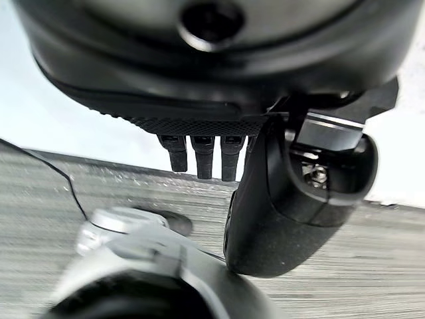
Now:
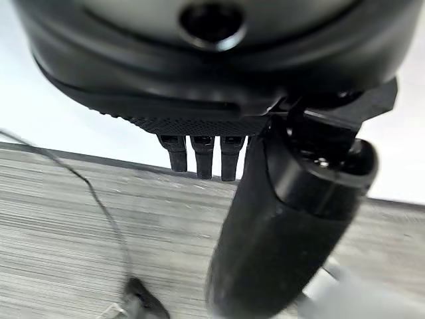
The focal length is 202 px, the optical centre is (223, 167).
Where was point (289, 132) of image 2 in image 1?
on the gripper
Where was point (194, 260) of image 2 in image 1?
hidden
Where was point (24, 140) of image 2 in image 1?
out of view
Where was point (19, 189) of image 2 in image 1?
out of view
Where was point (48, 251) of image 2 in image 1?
out of view
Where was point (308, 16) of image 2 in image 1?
on the gripper
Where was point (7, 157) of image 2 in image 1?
out of view
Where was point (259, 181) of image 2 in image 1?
on the gripper
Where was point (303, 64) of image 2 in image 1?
on the gripper
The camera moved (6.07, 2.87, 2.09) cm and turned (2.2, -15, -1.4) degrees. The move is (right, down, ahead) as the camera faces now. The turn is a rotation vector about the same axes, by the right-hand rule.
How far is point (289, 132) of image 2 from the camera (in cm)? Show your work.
Same point in image 1: it moves with the camera, so can't triangulate
Estimated depth ≈ 6.0 cm
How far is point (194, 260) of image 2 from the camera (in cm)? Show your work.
Same point in image 1: hidden, so can't triangulate
Estimated depth ≈ 58.2 cm
